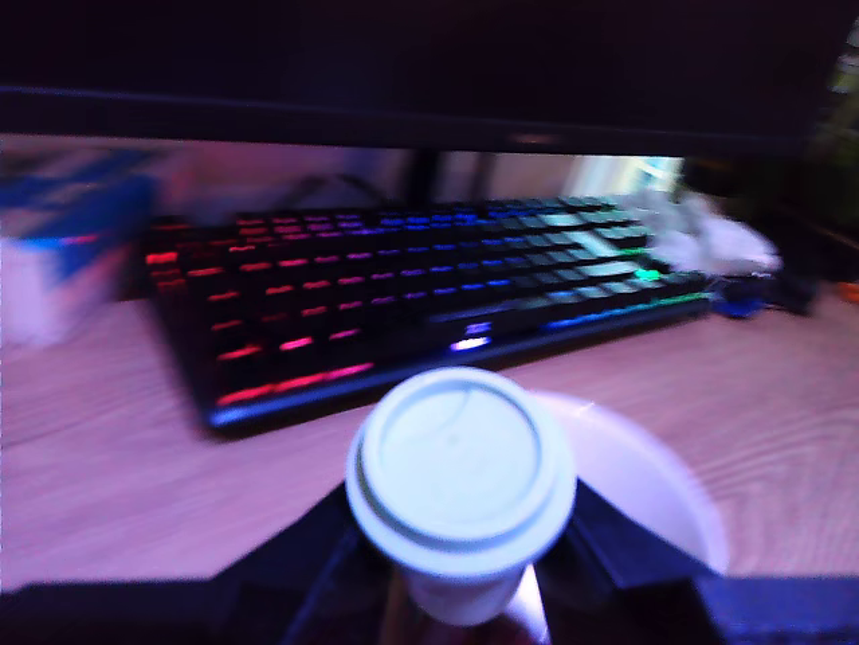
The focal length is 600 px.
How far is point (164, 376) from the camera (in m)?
0.281
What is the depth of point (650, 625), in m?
0.063
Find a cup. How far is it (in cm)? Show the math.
Pixel: (461, 473)
Edge pixels: (397, 564), (525, 392)
Apparent span = sqrt((525 - 397)^2 + (564 - 392)^2) = 214 px
Real span: about 3.5 cm
Distance = focal length * real span / apparent span = 600 * 3.5 / 214 = 9.8 cm
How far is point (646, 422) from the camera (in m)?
0.333
